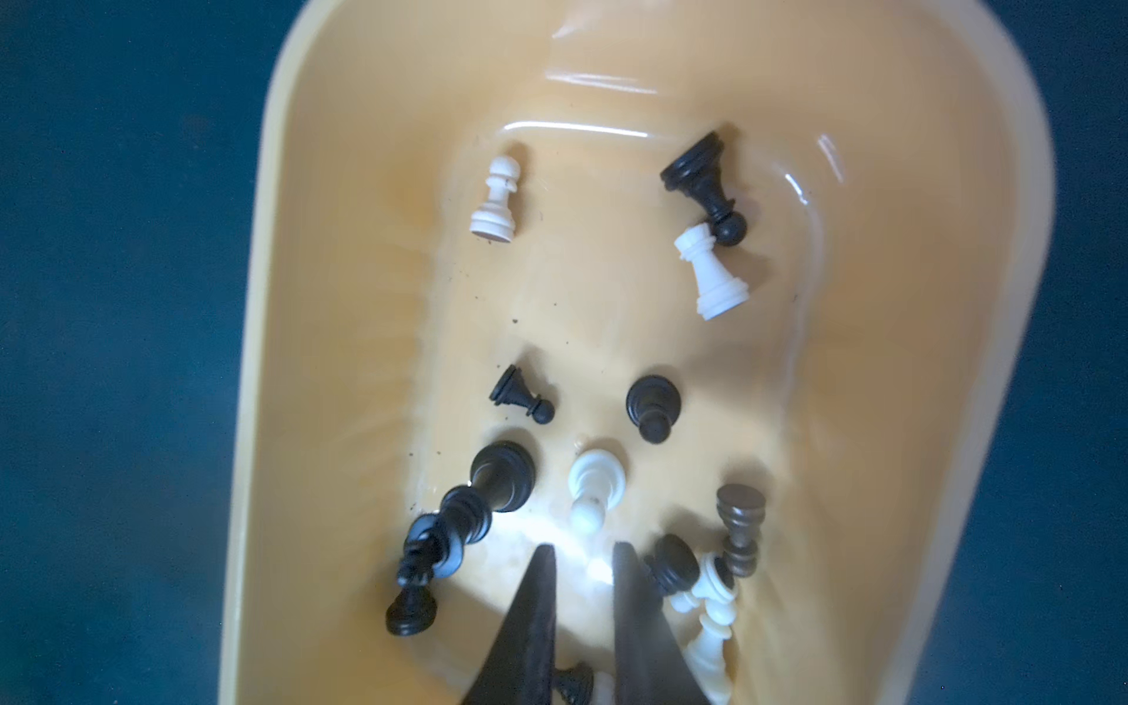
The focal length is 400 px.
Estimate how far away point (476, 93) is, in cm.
12.9
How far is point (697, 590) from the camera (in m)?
0.14
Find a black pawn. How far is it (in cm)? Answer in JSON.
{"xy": [511, 392], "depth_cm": 14.5}
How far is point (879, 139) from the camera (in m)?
0.10
